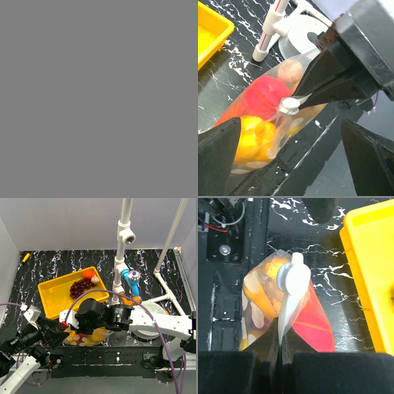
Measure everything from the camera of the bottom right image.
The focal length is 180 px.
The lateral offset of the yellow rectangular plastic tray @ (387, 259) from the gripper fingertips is 23.5cm to the right.
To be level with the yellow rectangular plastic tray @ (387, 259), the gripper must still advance 22.9cm.
